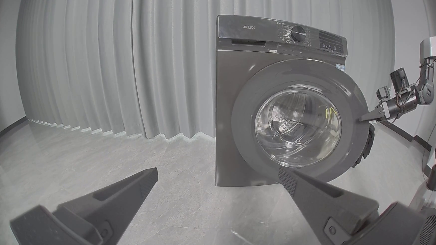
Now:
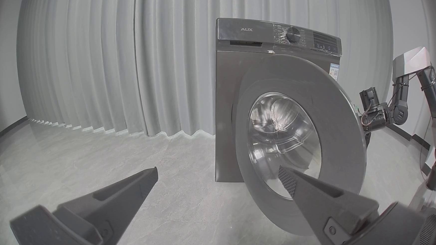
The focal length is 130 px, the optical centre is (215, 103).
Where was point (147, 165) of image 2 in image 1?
[146, 166]
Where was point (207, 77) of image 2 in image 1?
[207, 78]
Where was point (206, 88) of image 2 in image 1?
[206, 89]
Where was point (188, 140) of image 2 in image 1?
[188, 142]
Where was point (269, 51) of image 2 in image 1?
[271, 50]
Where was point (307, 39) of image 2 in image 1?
[312, 38]
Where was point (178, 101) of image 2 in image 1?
[177, 102]
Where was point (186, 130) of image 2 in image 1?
[186, 133]
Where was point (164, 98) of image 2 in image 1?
[162, 99]
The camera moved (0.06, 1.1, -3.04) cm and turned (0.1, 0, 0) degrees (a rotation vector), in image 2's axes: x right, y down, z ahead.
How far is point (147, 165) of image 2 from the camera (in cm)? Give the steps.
Match in image 1: (146, 166)
Lens distortion: too large to triangulate
Estimated depth ≈ 81.0 cm
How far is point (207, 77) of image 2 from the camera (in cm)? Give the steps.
Match in image 1: (207, 78)
Lens distortion: small
Without the rotation = (207, 78) rotated by (-0.1, 0, 0) degrees = (207, 78)
Disparity in y = 78 - 77 = 1 px, too small to triangulate
Estimated depth ≈ 100.3 cm
